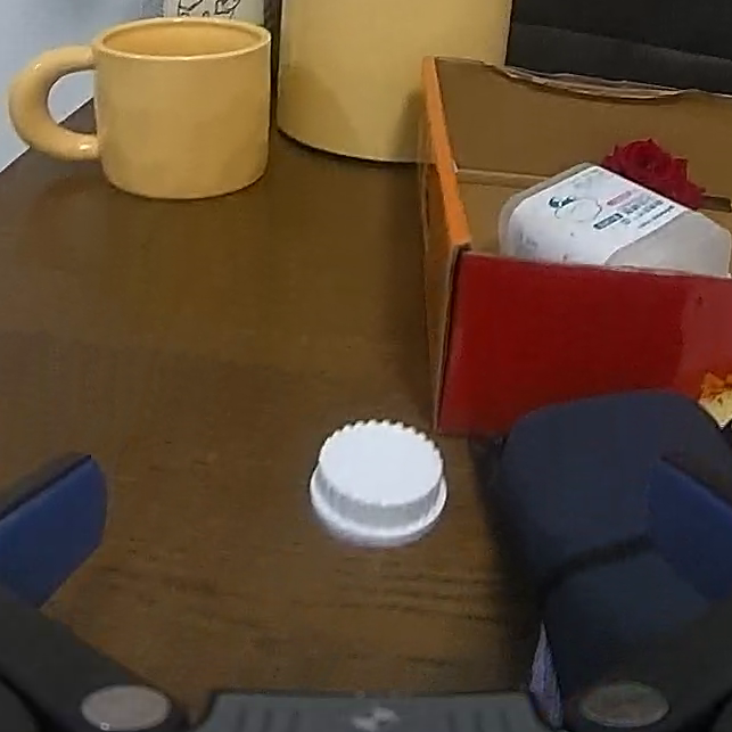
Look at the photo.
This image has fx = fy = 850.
In the actual world, the small white bottle cap at pixel (379, 478) is how far from the red cardboard box at pixel (518, 335)? I need it in millimetres. A rough figure will do.
Answer: 62 millimeters.
How wide does the hand have to open to take the small white bottle cap at pixel (379, 478)? I need it in millimetres. A rough figure will do.
Answer: 39 millimeters.
So how far away from us is the small white bottle cap at pixel (379, 478) in this picture? I need it in millimetres. A rough figure will do.
Answer: 240 millimeters.
